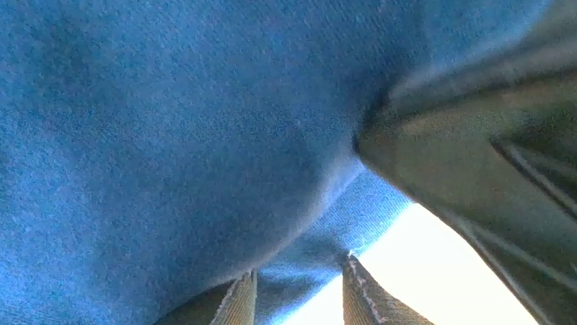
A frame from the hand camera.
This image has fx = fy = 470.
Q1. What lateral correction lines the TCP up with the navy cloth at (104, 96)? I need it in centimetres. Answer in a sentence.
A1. Compared with the fingertips, the navy cloth at (104, 96) sits off to the side by 3.4 cm left.

